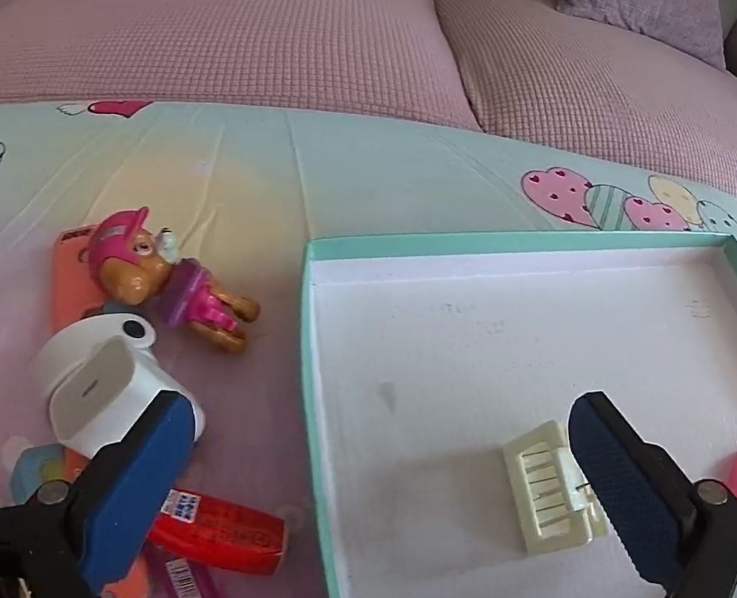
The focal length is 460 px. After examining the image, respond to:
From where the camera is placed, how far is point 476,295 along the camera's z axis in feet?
0.743

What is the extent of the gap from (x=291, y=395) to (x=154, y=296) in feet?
0.232

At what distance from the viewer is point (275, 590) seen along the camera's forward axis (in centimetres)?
14.5

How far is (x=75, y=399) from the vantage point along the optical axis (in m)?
0.130

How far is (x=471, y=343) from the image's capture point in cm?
21.1

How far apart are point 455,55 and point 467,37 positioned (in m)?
0.046

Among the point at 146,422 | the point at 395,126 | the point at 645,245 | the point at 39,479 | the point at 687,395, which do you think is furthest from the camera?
the point at 395,126

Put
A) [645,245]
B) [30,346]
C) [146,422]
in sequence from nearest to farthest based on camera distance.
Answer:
1. [146,422]
2. [30,346]
3. [645,245]

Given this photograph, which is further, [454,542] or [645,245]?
[645,245]

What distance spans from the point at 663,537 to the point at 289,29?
1.545ft

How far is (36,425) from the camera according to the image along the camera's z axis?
0.525 ft

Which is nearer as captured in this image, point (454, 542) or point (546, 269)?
point (454, 542)

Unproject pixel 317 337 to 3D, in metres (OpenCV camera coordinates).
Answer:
(-0.023, 0.017, 0.204)

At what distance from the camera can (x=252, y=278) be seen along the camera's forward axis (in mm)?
219

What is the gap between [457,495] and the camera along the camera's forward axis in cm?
17.0

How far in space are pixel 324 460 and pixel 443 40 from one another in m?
0.510

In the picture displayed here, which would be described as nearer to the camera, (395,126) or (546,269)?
(546,269)

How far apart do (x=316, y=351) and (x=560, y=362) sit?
0.385 ft

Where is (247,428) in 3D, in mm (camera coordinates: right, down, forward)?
(-49, 54, 179)

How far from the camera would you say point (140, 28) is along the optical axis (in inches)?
14.42

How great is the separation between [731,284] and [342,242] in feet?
0.881

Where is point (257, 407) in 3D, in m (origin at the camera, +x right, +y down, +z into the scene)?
(-0.046, 0.046, 0.185)

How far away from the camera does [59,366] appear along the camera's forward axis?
13.8 centimetres
